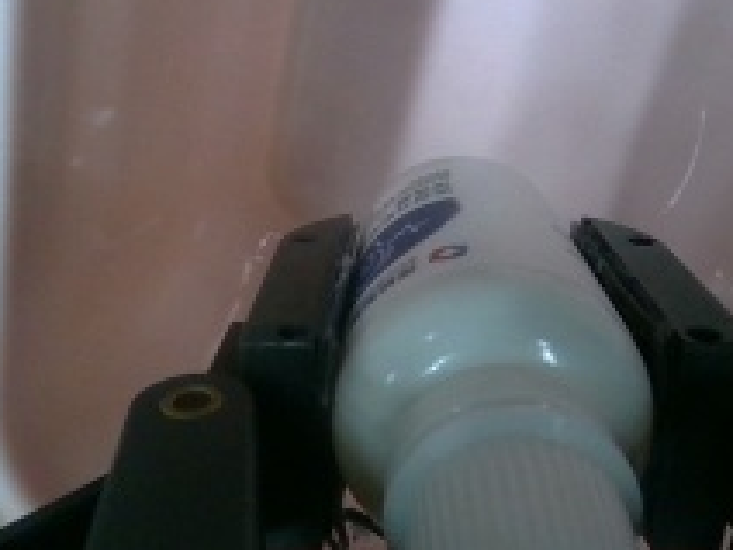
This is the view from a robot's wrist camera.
1. What depth would a depth sensor at the camera report for the small white bottle at pixel [489, 368]? Report lengths in inches. Round it. Tell me briefly.
Estimated at 3 in.
2. From where this photo was taken, how far away is point [634, 216]? Report lengths in inches. Round it. Tell me briefly.
Roughly 8 in from the viewpoint.
3. what is distance of point [361, 278] to the camera
Report lengths in inches. Round it. Tell me briefly.
Close to 4 in.
4. Camera distance of point [468, 185]? Report lengths in inches. Round it. Tell me briefly.
Depth: 4 in.
5. How far does point [216, 95] lie from the point of view of this shot? Report lengths in inches. Round it. Tell me briefly.
Looks like 7 in.
6. Are the camera and point [693, 178] less than 4.2 in apart? (yes/no)
No
